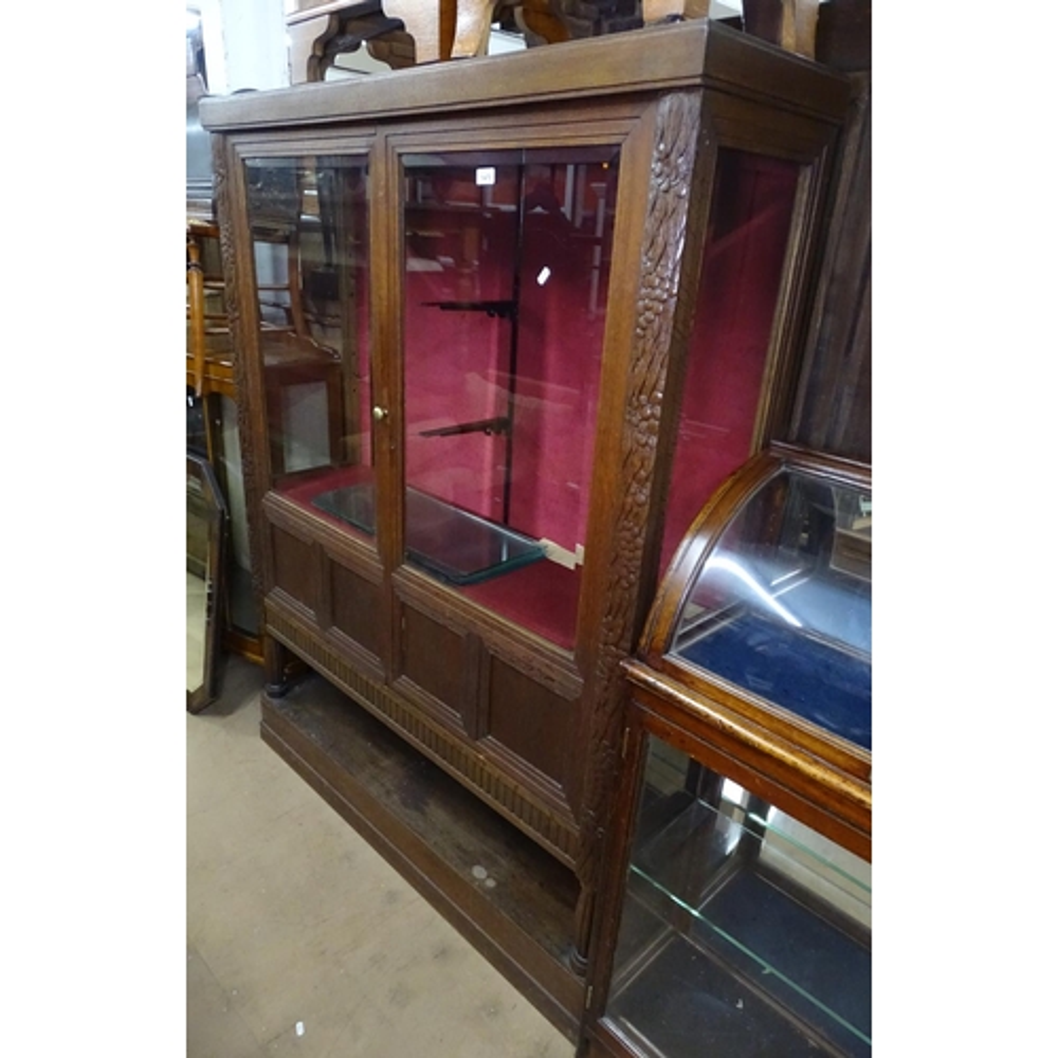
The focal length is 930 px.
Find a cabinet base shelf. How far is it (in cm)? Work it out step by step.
Location: (439, 843)
Edges: (265, 695), (582, 982)
Apparent span = √((582 - 265)² + (982 - 695)²) = 428 px
Physical span ≈ 83.5 cm
Depth = focal length × physical span / apparent span = 930 × 83.5 / 428 = 181.4 cm
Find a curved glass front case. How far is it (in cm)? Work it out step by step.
Location: (788, 599)
Edges: (781, 460), (794, 714)
Apparent span = √((794 - 781)² + (714 - 460)²) = 254 px
Physical span ≈ 34.2 cm
Depth = focal length × physical span / apparent span = 930 × 34.2 / 254 = 125.2 cm
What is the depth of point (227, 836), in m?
1.906
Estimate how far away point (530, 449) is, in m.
1.820
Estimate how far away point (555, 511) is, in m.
1.785
